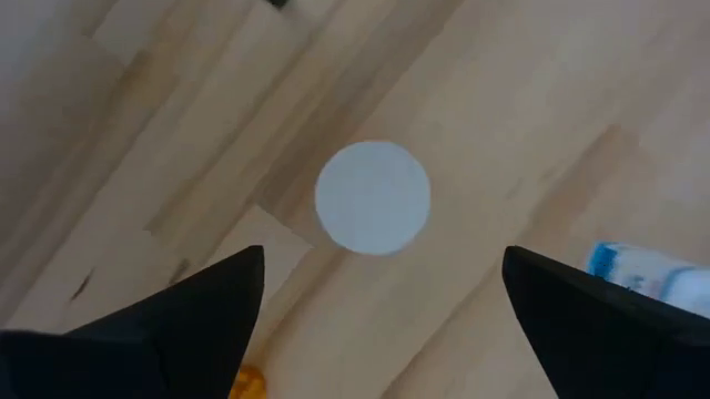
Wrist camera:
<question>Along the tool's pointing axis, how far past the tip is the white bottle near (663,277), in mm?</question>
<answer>48 mm in the pointing direction.</answer>
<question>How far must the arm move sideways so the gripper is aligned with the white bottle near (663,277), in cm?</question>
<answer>It's 13.3 cm right.</answer>
